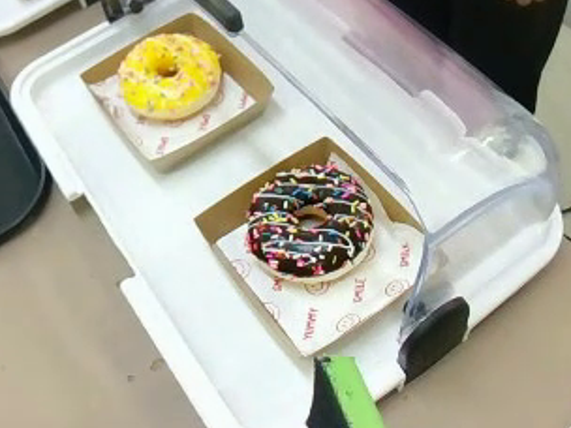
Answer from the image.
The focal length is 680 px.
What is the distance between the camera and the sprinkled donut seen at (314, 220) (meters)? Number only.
0.507
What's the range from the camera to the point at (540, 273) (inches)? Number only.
19.8
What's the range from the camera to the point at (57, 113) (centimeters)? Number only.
61.9
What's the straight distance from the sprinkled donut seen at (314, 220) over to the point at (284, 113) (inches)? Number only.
5.1
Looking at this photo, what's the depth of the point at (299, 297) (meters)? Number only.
0.492
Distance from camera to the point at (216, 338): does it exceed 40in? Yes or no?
No
